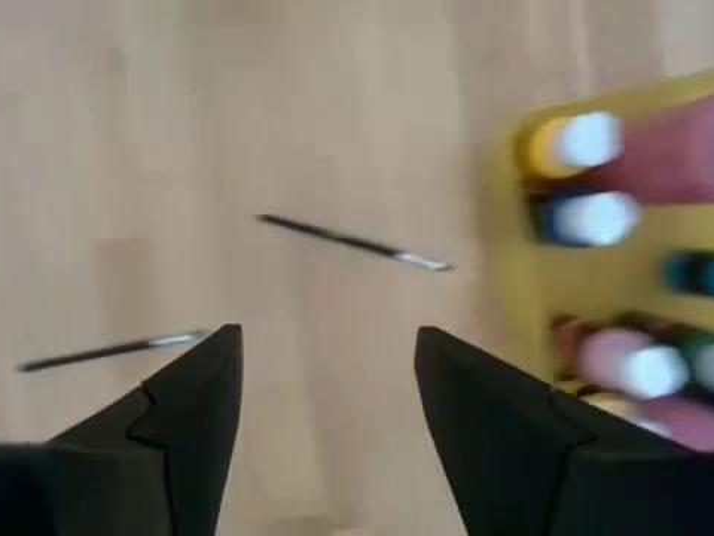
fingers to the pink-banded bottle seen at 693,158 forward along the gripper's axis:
12 centimetres
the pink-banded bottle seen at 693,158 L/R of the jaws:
Right
